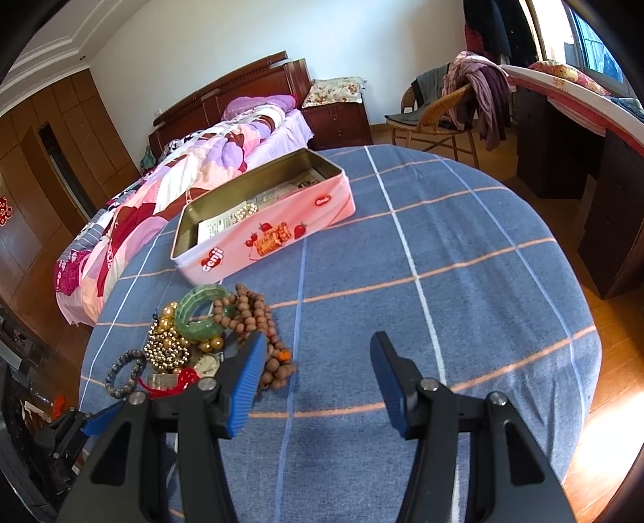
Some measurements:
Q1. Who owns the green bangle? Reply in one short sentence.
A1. I can't tell from the photo who owns it.

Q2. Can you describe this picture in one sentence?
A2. In a bedroom, a black gripper reaches over a table with a blue cloth that holds an open pink tin and a pile of beads and bracelets, with a bed and a chair draped in clothes behind.

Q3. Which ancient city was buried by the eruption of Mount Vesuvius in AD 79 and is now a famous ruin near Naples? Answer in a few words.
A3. Pompeii

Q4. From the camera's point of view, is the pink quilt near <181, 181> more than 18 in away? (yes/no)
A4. Yes.

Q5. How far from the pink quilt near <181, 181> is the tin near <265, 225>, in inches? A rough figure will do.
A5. 32 in.

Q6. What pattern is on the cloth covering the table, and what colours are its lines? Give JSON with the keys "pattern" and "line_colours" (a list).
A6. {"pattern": "checked", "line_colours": ["white", "light blue", "orange"]}

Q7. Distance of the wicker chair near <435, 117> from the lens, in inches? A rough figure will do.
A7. 32 in.

